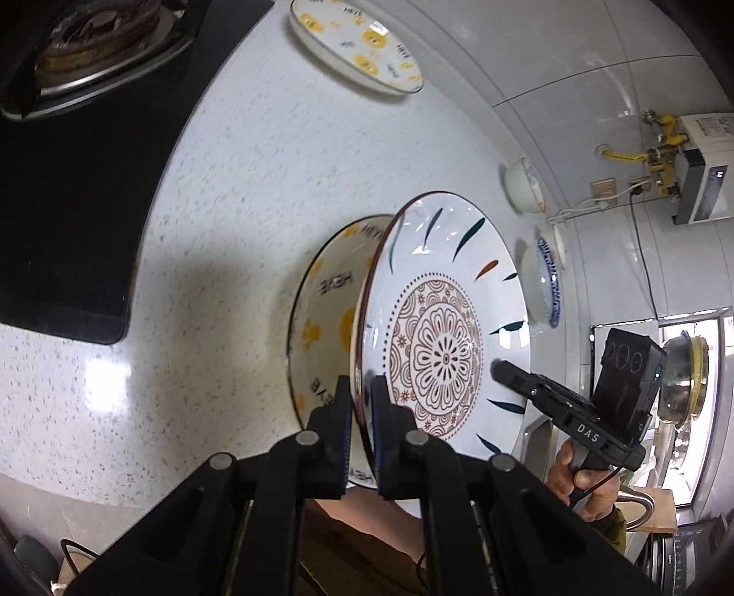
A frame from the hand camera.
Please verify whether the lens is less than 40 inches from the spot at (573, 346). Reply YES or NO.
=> YES.
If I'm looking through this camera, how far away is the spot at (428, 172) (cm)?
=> About 29.0 centimeters.
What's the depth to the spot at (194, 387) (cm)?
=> About 12.8 centimeters.
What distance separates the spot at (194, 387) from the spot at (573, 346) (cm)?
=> About 94.3 centimeters.
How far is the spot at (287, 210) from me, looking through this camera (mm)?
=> About 176 millimeters.
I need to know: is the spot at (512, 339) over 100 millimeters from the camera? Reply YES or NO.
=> YES.
